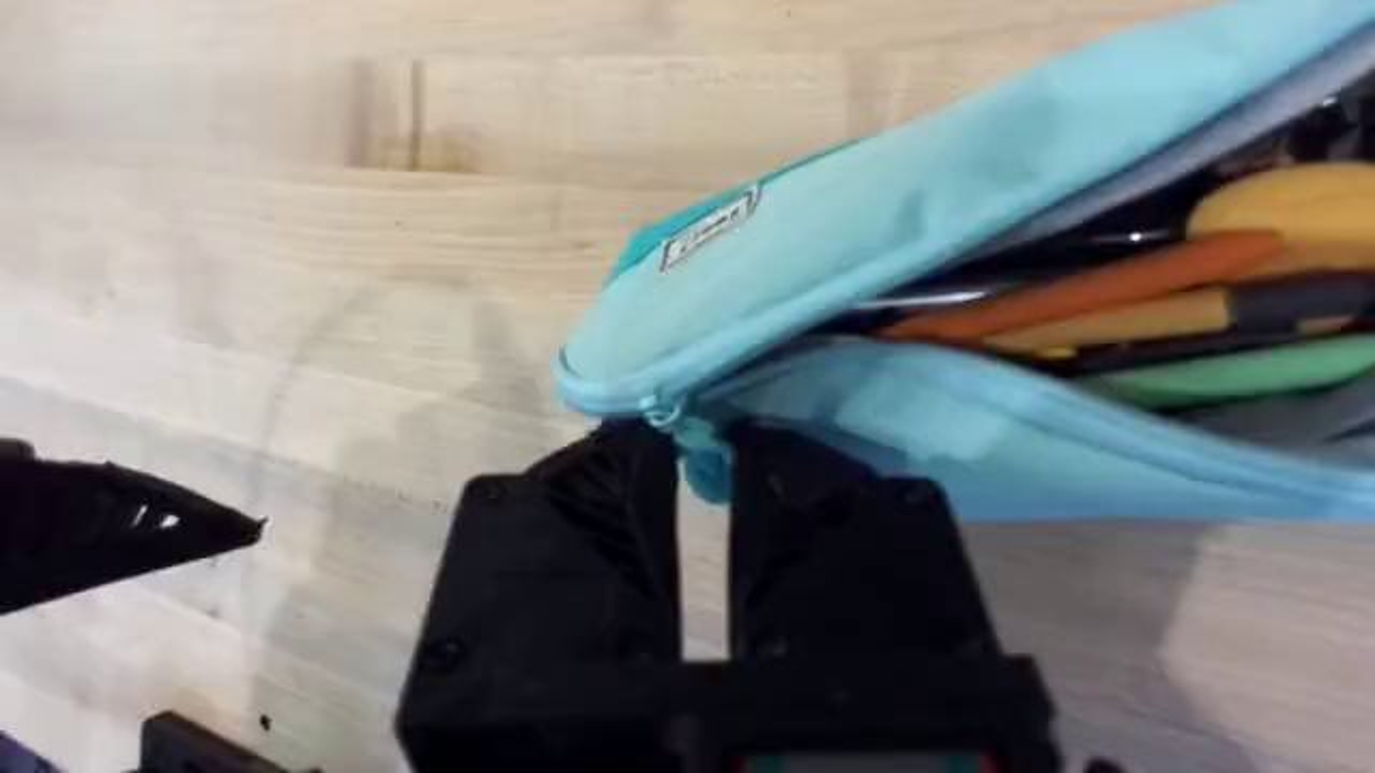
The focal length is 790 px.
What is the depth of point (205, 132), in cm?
38.9
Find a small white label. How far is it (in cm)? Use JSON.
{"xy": [733, 213], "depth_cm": 22.5}
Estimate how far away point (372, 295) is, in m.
0.344
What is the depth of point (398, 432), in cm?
34.0
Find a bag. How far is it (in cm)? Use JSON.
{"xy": [1058, 147], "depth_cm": 18.1}
